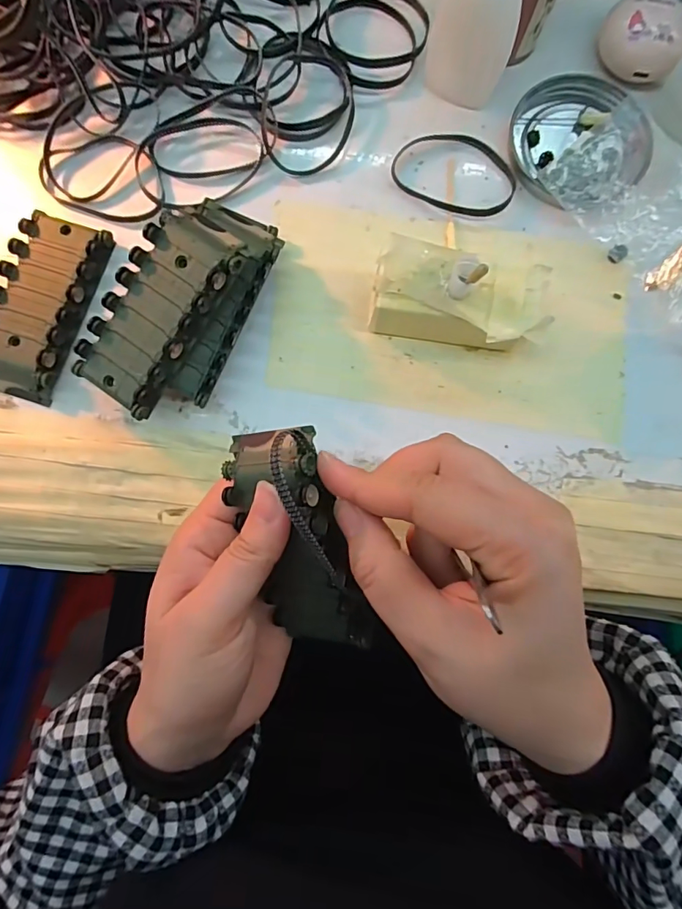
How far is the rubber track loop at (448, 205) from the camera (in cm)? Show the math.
Opposite edges: (397, 151), (512, 199)
Physical size ≈ 7.1 cm
Apparent size = √((512 − 397)² + (199 − 151)²) = 125 px
Focal length ≈ 480 px
Distance from the camera = focal length × physical size ÷ apparent size = 480 × 7.1 ÷ 125 = 27.3 cm
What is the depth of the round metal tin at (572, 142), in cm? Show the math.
Opposite edges: (508, 141), (652, 141)
Physical size ≈ 8.2 cm
Apparent size = 652 − 508 = 144 px
Distance from the camera = focal length × physical size ÷ apparent size = 480 × 8.2 ÷ 144 = 27.3 cm
